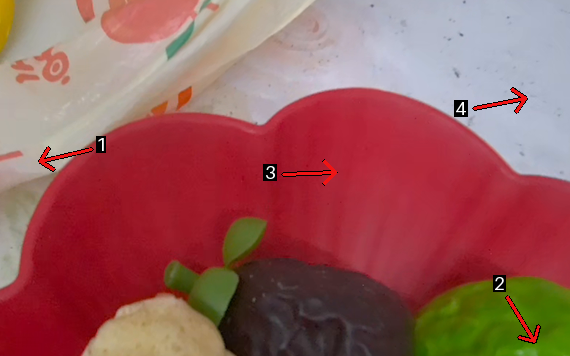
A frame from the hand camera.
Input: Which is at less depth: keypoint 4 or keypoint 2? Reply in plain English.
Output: Between keypoint 4 and keypoint 2, the lens is nearest to keypoint 2.
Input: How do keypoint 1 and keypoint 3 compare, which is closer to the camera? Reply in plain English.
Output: Weighing keypoint 1 against keypoint 3 for camera distance, the nearer is keypoint 1.
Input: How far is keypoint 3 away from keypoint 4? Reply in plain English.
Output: Keypoint 3 and keypoint 4 sit about 15.3 cm from each other.
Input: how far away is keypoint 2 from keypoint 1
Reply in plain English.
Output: Keypoint 1 and keypoint 2 sit about 14.9 cm from each other.
